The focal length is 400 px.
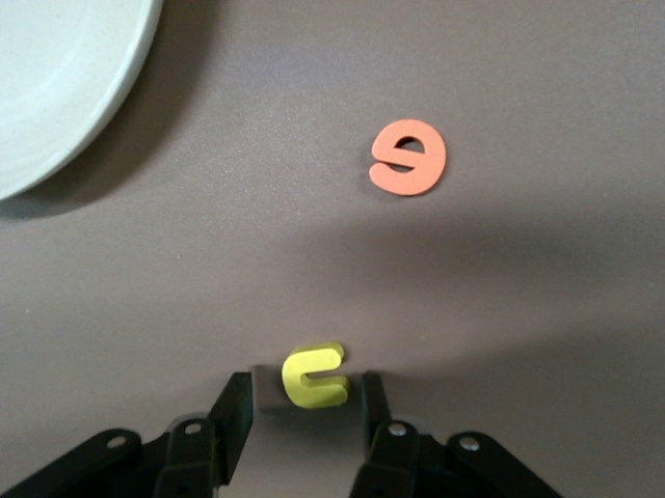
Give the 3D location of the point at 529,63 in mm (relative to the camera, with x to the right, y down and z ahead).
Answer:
(66, -64, 136)

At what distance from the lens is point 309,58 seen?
0.15m

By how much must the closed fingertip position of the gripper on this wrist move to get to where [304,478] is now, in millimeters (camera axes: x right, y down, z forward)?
(-2, 36, 4)

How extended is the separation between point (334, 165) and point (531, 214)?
73 millimetres

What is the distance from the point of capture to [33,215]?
169 millimetres

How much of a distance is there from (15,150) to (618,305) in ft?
0.74

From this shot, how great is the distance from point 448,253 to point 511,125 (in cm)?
5.0

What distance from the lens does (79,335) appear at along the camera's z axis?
6.84 inches

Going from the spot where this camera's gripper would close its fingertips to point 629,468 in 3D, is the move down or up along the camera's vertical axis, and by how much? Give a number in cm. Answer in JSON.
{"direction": "down", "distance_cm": 2.1}

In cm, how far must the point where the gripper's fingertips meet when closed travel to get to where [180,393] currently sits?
5.6

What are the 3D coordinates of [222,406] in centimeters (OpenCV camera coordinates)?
(-3.7, 5.1, 13.2)

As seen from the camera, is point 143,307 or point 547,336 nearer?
point 547,336

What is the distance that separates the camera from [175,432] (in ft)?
0.38

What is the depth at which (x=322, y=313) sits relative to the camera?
0.16 m

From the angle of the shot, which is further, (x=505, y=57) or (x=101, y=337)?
(x=101, y=337)

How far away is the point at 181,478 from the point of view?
90 millimetres

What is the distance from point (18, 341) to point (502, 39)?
0.23 m

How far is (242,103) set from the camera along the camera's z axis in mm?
152

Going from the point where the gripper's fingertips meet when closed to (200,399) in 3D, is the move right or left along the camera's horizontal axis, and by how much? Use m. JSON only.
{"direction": "left", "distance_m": 0.046}

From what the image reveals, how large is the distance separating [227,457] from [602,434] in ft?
0.44

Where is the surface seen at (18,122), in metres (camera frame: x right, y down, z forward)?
(-0.123, -0.050, 0.154)

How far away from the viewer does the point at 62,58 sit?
15.3 cm

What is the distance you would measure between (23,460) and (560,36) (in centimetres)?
28.3

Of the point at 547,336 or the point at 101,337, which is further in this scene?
the point at 101,337

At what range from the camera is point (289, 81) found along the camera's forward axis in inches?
5.84
